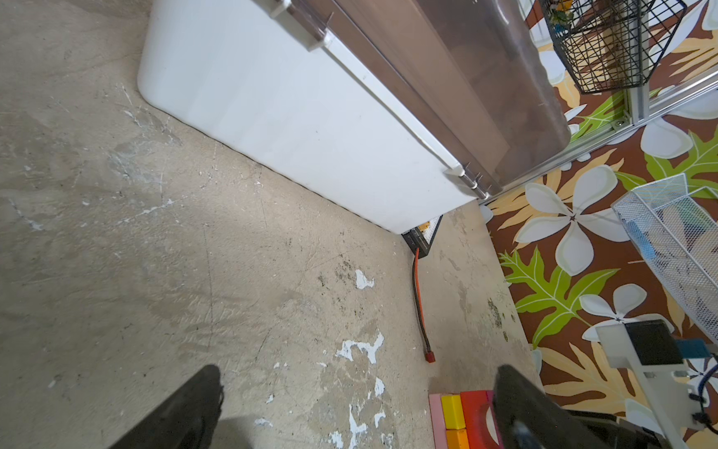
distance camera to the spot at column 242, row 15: 15.4 centimetres
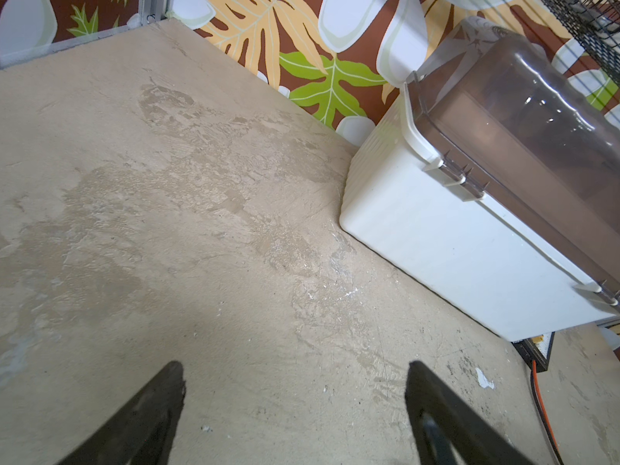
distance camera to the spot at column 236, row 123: 33.7 centimetres
